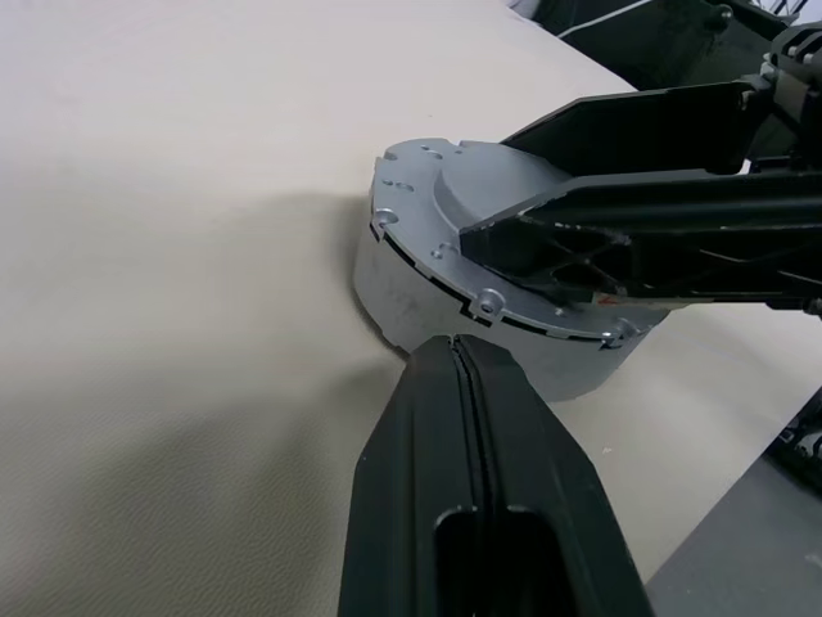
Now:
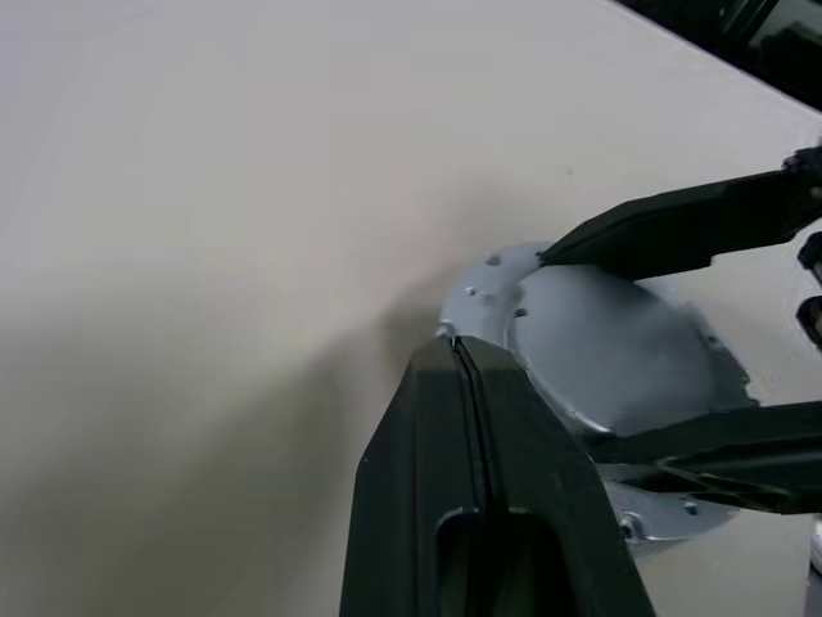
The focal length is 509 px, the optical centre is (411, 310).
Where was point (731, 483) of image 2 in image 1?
[561, 261]
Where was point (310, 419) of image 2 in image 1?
[237, 220]
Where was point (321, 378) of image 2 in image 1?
[264, 205]
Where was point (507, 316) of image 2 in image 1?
[434, 179]
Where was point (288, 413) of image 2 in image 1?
[221, 208]
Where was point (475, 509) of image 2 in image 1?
on the gripper
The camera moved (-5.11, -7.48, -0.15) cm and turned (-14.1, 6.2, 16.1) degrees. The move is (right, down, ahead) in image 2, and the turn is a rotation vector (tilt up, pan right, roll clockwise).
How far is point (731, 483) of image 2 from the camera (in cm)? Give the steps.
Match in image 1: (561, 261)
Lens distortion: small
Without the rotation = (561, 261) rotated by (14.1, -6.2, -16.1) degrees = (473, 99)
Shift in y = 99 - 483 = -384 px
Pixels from centre = 99 - 310 = -211 px
Depth = (focal length * move down - pixels from centre * move ahead) / shift = (509 * (-7.48) - (-211) * (-0.15)) / (-384) = (-3807.32 - 31.65) / (-384) = -3838.97 / (-384) = 10.0 cm
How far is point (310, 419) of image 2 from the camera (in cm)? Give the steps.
Match in image 1: (237, 220)
Lens distortion: small
Without the rotation = (237, 220) rotated by (14.1, -6.2, -16.1) degrees = (120, 144)
Shift in y = 144 - 419 = -275 px
Pixels from centre = 144 - 310 = -166 px
Depth = (focal length * move down - pixels from centre * move ahead) / shift = (509 * (-7.48) - (-166) * (-0.15)) / (-275) = (-3807.32 - 24.9) / (-275) = -3832.22 / (-275) = 13.9 cm
